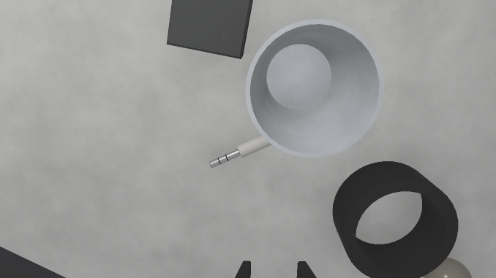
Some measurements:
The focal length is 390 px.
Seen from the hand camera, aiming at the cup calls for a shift up.
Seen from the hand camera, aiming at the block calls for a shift up.
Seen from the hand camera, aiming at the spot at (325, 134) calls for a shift up.
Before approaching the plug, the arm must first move 0.019 m left and 0.000 m up.
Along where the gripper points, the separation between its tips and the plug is 0.184 m.
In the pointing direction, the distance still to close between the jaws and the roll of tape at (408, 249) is 0.175 m.
